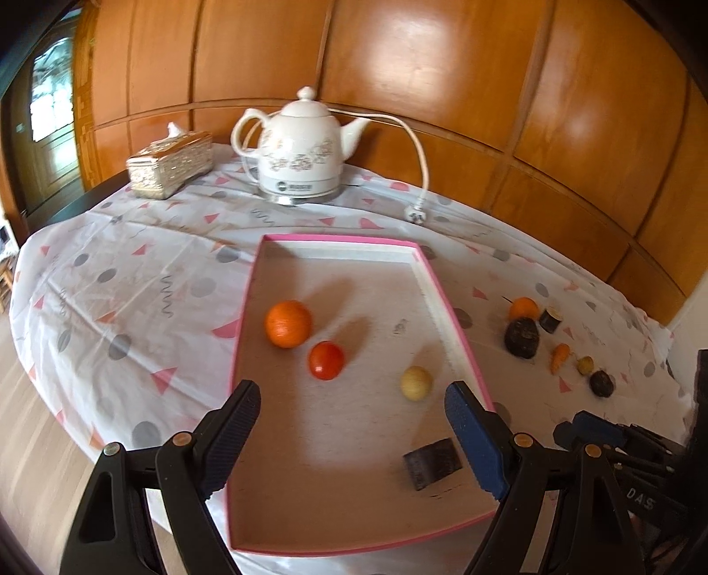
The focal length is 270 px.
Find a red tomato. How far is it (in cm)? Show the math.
Pixel: (325, 358)
Endpoints: (317, 378), (334, 344)
Span in the image = √((334 - 317)² + (378 - 344)²) = 38 px
Physical span ≈ 2.9 cm
Distance from the camera = focal length × physical span / span in the image = 270 × 2.9 / 38 = 20.6 cm
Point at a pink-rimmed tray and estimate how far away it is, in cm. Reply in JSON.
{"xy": [318, 482], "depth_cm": 15.4}
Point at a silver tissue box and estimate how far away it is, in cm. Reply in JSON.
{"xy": [160, 168], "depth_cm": 35.9}
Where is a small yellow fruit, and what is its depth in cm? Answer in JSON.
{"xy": [416, 382], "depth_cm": 19.8}
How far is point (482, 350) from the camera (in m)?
0.262
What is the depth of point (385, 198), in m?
0.475
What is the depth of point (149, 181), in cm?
37.0
